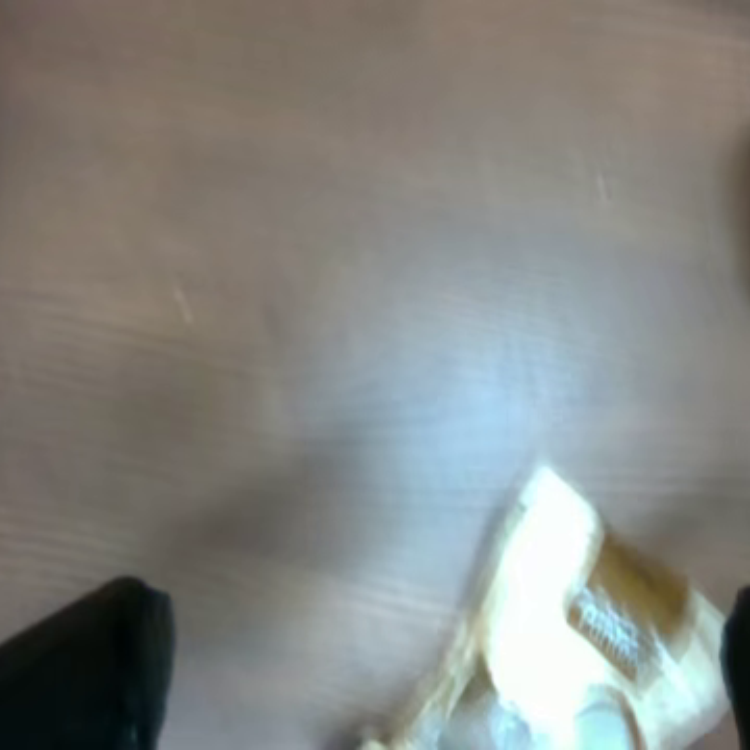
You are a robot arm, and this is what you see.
The remaining forward travel before the fingers are even with the packet is 17.5 cm.
Lining the jaws up with the packet requires a translation of 7.4 cm to the right and 20.5 cm down.
